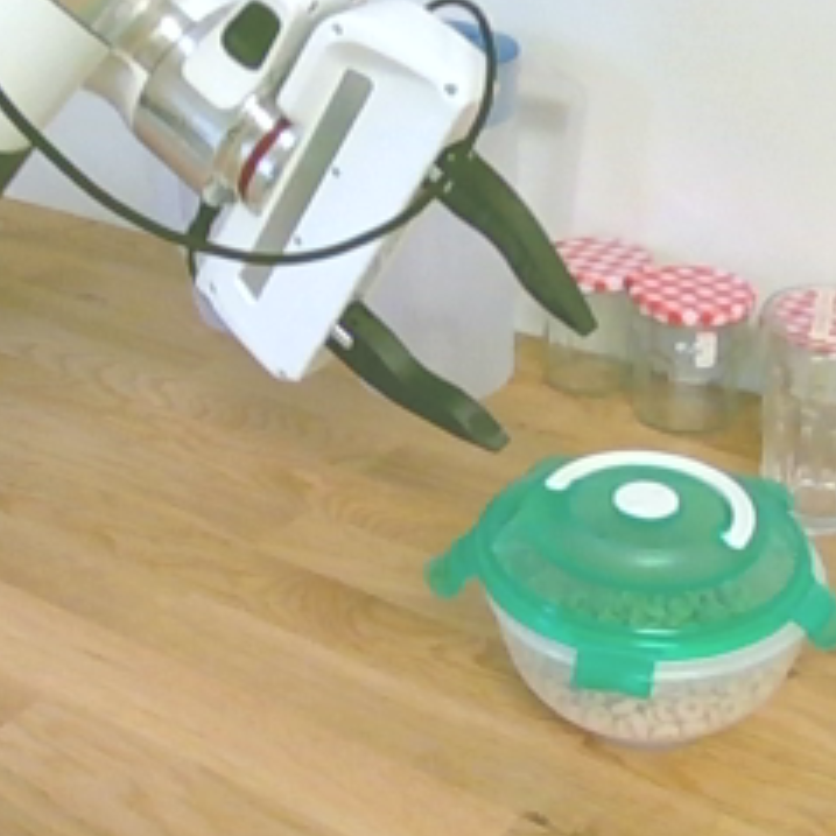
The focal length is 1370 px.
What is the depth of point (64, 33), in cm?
55.5
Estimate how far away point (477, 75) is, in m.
0.595
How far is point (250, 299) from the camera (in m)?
0.686
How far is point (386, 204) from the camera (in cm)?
62.1
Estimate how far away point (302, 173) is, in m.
0.638
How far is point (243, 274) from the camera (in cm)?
68.4
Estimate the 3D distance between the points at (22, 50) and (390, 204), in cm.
16.5
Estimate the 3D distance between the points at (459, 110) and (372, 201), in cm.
6.0
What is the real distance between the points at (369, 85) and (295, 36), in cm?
3.8
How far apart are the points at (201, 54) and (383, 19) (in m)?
0.087
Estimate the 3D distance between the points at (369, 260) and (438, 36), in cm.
12.5
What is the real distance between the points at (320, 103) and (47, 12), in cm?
12.2
